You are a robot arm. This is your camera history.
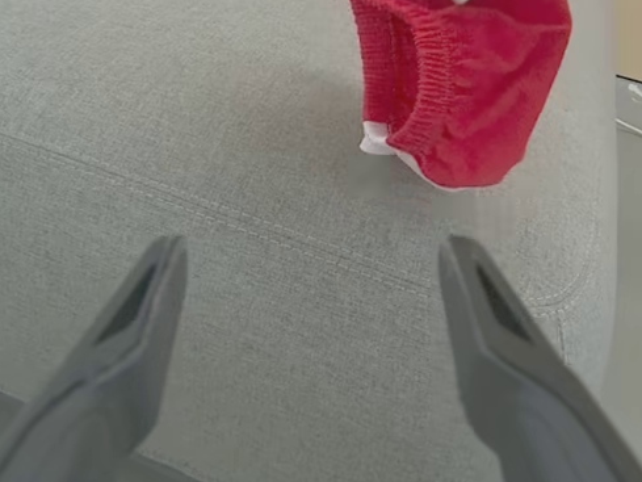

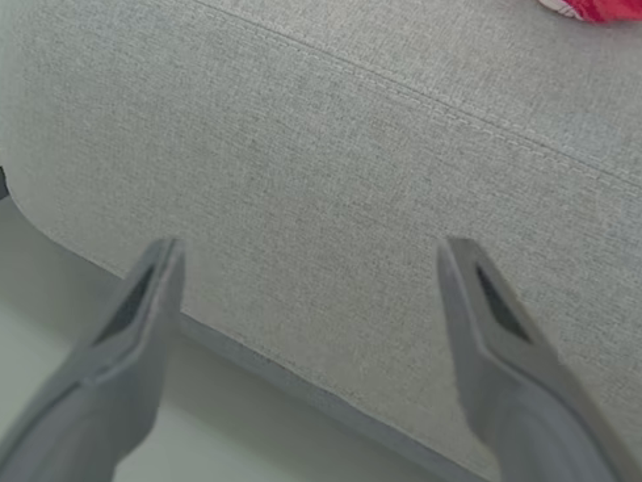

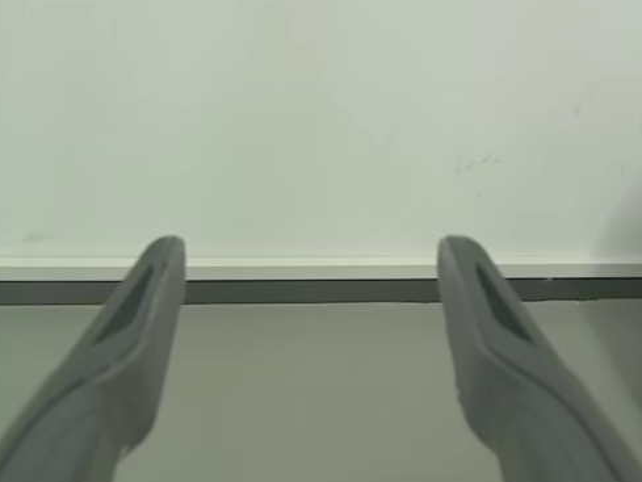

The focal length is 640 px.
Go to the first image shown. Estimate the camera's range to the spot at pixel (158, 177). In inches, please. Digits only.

14.3

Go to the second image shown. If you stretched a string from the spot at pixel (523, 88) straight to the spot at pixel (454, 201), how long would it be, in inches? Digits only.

2.6

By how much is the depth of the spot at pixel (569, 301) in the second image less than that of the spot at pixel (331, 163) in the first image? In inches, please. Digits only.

2.1

